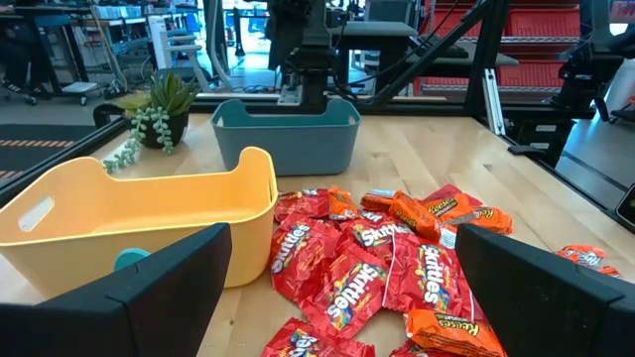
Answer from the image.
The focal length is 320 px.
Prompt: Work out whether the teal bin at (308, 142) or the red candy packet at (342, 303) is the more distant one. Answer in a sentence.
Response: When the teal bin at (308, 142) and the red candy packet at (342, 303) are compared by camera distance, the farther is the teal bin.

Prompt: Quick one: is the red candy packet at (342, 303) under 40 mm wide?
Response: nope

Prompt: Compute the depth of the yellow bin at (84, 214) in camera coordinates. Answer in a sentence.
Response: The range from the camera to the yellow bin at (84, 214) is 322 mm.

Prompt: Find the distance between the red candy packet at (342, 303) and the yellow bin at (84, 214). Answer in a sentence.
Response: Measured in 3D, the distance from the red candy packet at (342, 303) to the yellow bin at (84, 214) is 272 mm.

